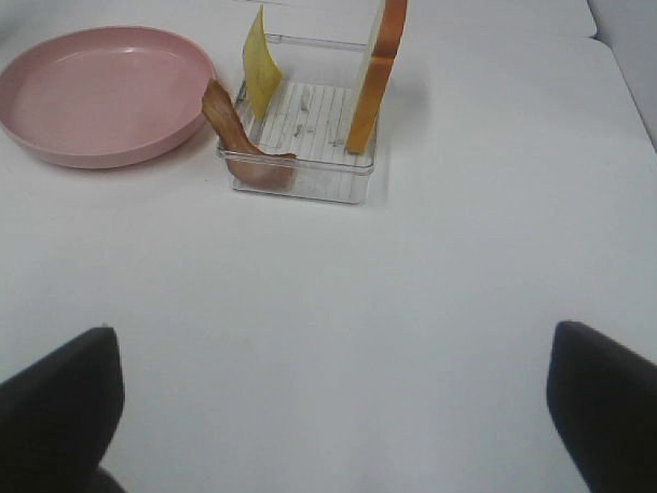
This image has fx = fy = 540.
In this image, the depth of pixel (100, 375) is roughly 0.11 m.
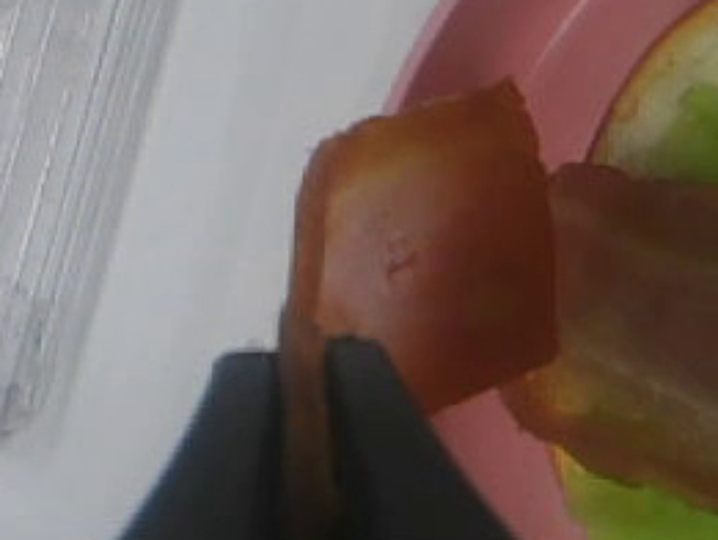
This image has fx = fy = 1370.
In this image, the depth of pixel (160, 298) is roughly 0.28 m.
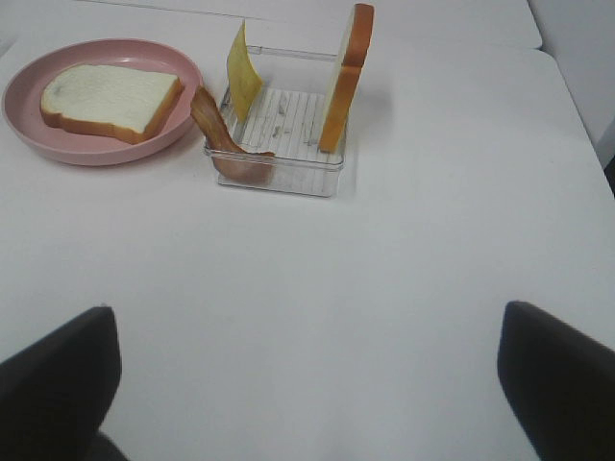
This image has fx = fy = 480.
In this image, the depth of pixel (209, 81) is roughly 0.60 m.
